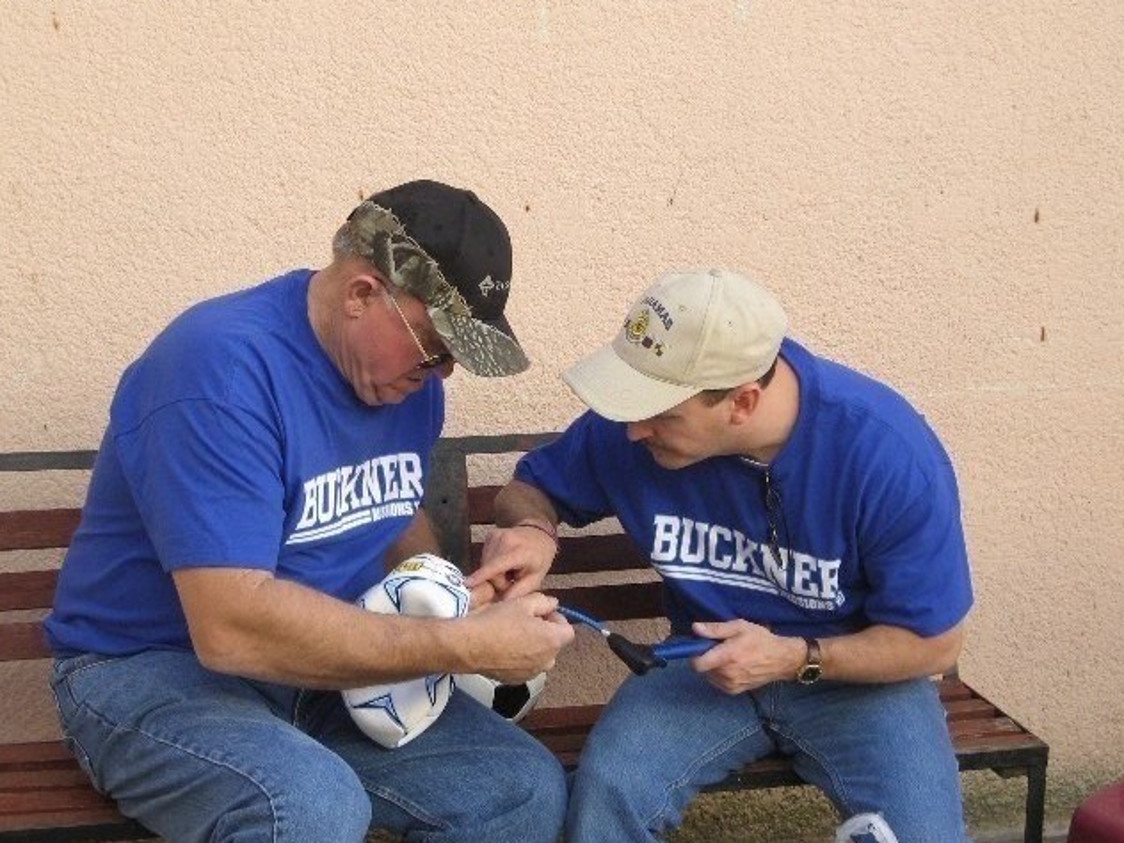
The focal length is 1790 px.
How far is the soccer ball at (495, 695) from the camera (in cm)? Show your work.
Edge pixels: (455, 686), (545, 686)
Actual span ≈ 16.2 cm
Span in pixels = 545 - 455 = 90 px
Depth = focal length × actual span / span in pixels = 1790 × 16.2 / 90 = 322.2 cm
